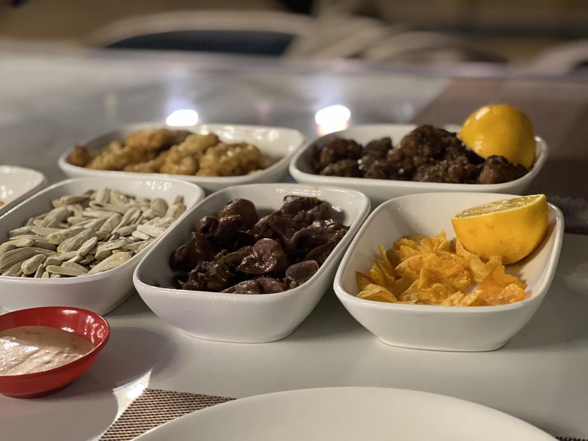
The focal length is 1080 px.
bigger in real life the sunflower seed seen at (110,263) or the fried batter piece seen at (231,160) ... the fried batter piece
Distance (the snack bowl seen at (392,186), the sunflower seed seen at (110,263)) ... 20.0 cm
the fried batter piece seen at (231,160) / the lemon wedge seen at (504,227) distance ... 24.2 cm
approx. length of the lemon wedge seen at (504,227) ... 5.5 cm
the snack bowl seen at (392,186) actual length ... 16.9 cm
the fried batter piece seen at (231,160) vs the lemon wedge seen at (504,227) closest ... the lemon wedge
